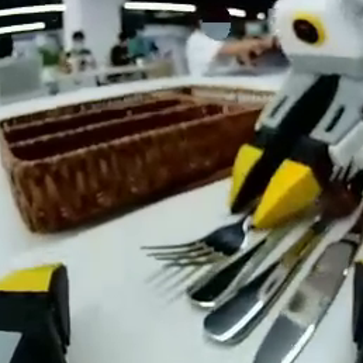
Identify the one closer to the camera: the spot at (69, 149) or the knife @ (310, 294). the knife @ (310, 294)
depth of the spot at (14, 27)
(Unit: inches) 146.6 in
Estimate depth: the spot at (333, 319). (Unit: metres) 0.108 m
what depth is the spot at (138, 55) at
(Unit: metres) 3.490 m
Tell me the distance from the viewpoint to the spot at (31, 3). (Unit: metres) 3.682 m
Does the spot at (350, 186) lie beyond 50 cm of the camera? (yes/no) no
